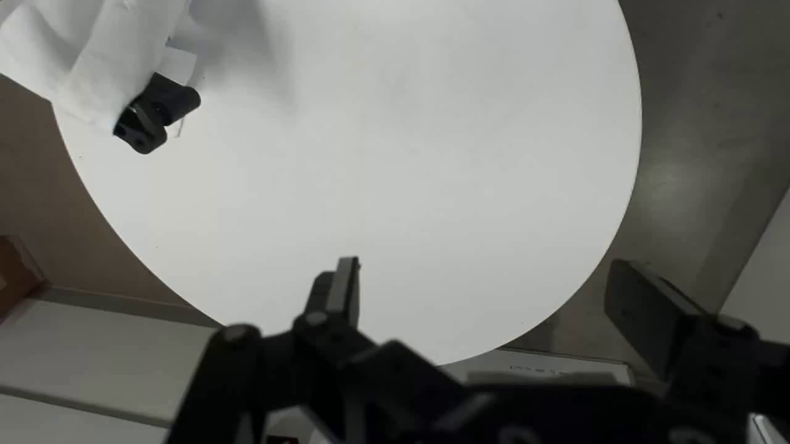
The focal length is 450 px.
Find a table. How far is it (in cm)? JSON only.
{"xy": [395, 154], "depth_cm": 65.9}
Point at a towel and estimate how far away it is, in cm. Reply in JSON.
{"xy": [92, 62], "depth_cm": 40.8}
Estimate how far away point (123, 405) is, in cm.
169.8
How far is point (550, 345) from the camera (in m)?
1.763
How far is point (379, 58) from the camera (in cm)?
58.7
